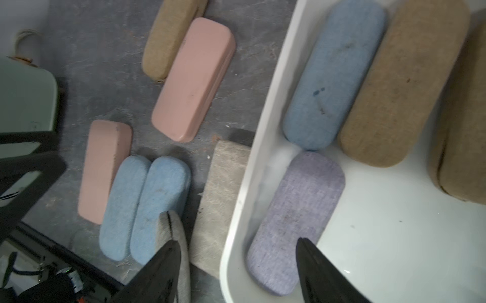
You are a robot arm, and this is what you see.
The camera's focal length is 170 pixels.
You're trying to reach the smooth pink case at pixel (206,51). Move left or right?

For the smooth pink case at pixel (206,51), it's left.

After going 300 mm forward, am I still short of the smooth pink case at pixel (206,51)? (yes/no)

no

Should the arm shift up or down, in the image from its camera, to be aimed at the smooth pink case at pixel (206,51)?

Move up in the image.

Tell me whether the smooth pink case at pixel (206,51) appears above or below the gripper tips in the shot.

The smooth pink case at pixel (206,51) appears above the gripper tips in the shot.

